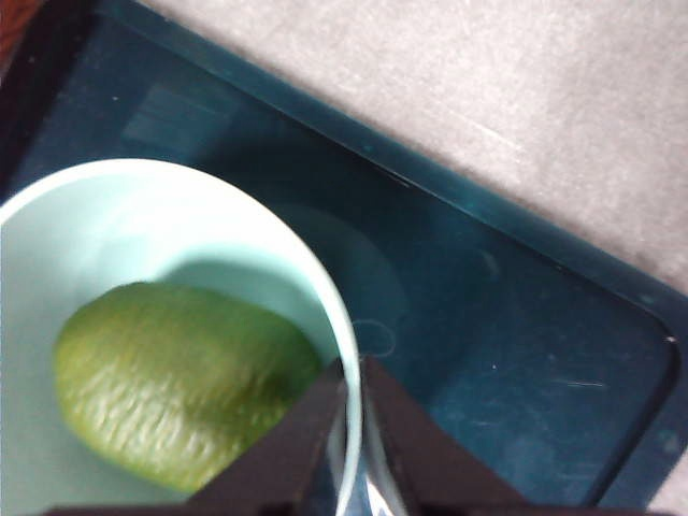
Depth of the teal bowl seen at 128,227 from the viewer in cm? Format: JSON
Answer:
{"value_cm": 14.5}
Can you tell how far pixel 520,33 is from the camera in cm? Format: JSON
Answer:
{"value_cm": 15.6}
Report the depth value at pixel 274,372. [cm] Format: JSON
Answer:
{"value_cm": 12.8}
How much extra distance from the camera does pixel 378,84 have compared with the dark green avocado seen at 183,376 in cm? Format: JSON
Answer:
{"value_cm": 4.1}
